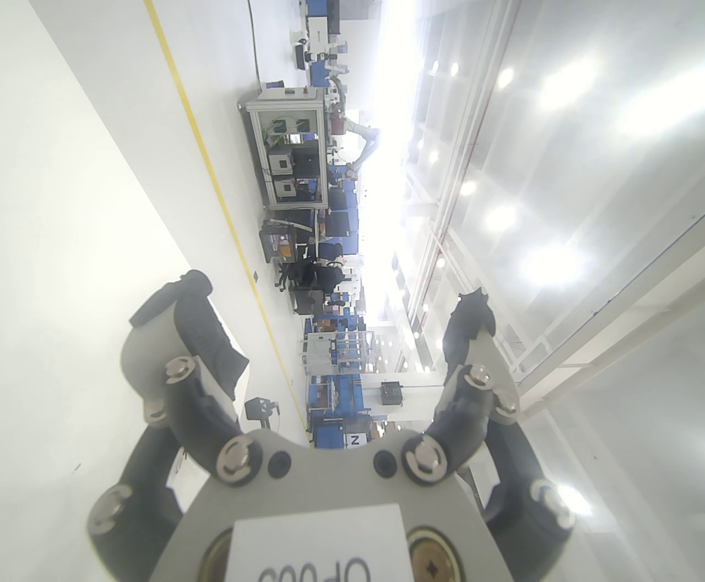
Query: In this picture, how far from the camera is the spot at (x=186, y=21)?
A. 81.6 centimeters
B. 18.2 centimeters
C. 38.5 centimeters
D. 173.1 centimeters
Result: D
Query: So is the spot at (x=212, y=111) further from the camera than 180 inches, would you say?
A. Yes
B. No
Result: B
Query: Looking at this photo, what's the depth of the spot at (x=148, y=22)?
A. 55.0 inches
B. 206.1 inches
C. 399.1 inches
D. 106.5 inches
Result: A
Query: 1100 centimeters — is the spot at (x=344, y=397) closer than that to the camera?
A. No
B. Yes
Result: B
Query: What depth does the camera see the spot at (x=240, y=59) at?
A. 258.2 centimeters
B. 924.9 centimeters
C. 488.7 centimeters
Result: A
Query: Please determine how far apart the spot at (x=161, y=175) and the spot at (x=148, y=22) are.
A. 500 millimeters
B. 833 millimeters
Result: B
